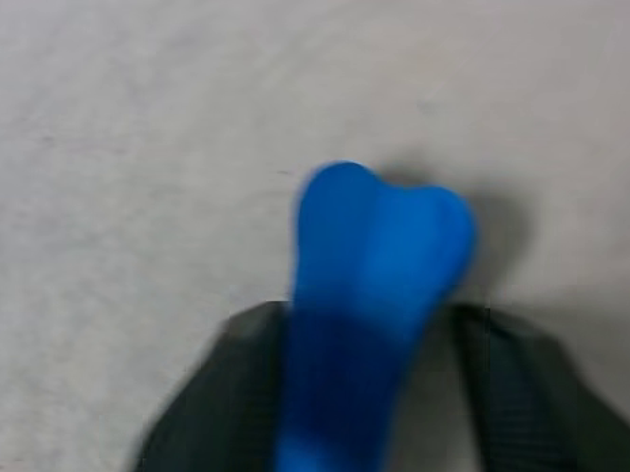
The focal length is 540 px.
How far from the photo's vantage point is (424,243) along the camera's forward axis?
0.089 m

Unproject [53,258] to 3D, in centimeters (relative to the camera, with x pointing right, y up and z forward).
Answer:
(-6.6, -0.6, 13.5)

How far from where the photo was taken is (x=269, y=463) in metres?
0.078

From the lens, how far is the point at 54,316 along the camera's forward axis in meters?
0.132

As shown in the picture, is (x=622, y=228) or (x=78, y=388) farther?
(x=78, y=388)

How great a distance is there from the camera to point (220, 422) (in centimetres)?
6.4

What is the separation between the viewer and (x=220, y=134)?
125mm

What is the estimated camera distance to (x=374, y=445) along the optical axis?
9.1 centimetres

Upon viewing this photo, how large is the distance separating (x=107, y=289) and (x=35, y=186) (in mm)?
36

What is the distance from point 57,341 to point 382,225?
3.53 inches

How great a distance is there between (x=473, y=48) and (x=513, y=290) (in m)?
0.050

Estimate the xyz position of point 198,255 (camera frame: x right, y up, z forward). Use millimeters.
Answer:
(-27, -5, 123)

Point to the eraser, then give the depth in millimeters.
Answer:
[365, 345], 91 millimeters

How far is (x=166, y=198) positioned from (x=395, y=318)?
66mm

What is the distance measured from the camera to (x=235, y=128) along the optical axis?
0.408 feet

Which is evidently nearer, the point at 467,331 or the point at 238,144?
the point at 467,331

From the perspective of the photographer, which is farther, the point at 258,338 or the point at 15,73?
the point at 15,73

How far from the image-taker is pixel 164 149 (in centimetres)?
12.9
